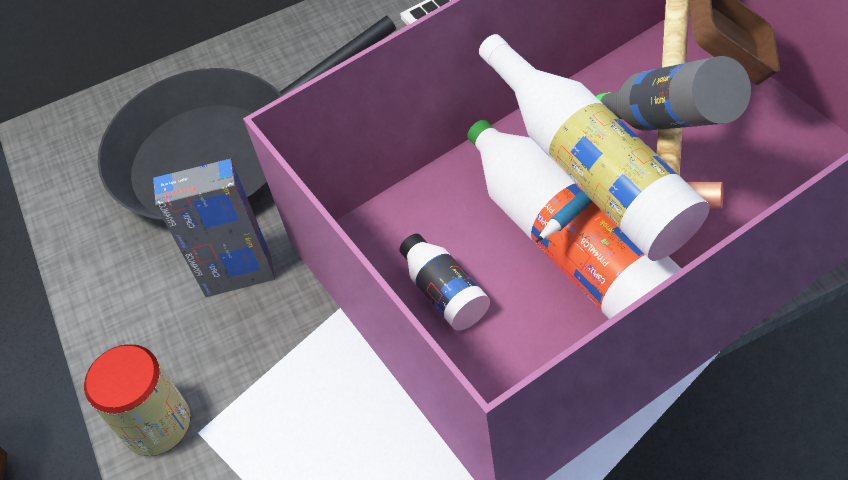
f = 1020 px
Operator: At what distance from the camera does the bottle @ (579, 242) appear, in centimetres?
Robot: 104 cm
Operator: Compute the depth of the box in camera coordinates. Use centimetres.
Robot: 106 cm
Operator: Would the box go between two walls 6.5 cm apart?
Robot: No
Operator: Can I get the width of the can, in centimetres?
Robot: 7 cm
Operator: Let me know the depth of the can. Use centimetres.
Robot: 96 cm
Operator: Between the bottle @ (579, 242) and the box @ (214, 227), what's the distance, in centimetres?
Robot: 38 cm
